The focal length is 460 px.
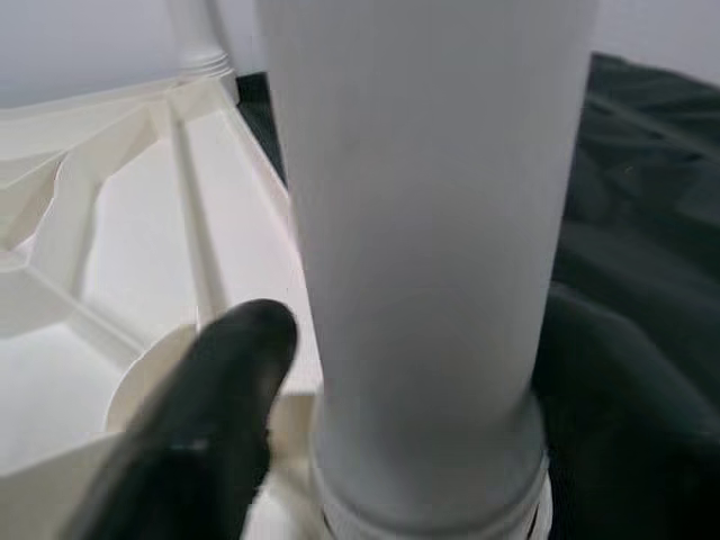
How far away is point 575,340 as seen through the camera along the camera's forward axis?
0.070 metres

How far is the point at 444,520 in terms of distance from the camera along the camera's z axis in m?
0.072

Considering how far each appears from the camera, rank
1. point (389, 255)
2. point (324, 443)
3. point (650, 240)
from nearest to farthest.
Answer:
point (389, 255), point (324, 443), point (650, 240)

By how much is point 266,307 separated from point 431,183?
0.045 meters

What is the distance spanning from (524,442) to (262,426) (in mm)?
42

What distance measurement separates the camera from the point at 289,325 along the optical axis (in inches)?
3.28

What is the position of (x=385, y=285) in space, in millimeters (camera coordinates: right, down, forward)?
(3, 3, 59)

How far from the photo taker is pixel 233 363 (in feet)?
0.224

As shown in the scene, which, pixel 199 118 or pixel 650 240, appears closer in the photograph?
pixel 650 240

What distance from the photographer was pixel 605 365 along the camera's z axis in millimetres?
64

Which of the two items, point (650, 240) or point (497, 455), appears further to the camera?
point (650, 240)

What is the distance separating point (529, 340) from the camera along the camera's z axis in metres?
0.068

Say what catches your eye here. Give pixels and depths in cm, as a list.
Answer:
- leg (428, 225): 5.4 cm

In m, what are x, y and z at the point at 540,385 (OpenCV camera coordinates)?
(0.030, 0.020, 0.075)

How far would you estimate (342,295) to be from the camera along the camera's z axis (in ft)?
0.207

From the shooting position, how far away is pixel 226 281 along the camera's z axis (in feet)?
0.852
